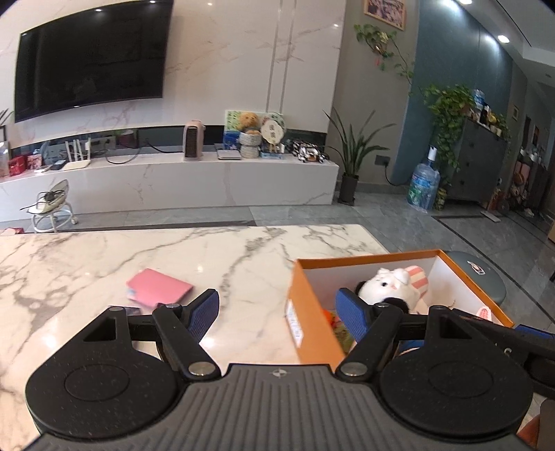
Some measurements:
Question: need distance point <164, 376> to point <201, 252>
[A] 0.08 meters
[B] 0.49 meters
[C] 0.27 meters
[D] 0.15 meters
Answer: [B] 0.49 meters

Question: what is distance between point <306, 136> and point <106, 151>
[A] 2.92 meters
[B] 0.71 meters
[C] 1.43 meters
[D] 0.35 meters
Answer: [C] 1.43 meters

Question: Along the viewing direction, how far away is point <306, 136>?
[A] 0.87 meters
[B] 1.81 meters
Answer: [B] 1.81 meters

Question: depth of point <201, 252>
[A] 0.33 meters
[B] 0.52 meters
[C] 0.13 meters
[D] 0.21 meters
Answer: [B] 0.52 meters

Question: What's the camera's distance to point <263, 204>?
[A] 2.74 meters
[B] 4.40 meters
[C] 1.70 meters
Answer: [C] 1.70 meters

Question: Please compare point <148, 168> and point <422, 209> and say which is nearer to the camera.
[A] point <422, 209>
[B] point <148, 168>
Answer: [B] point <148, 168>

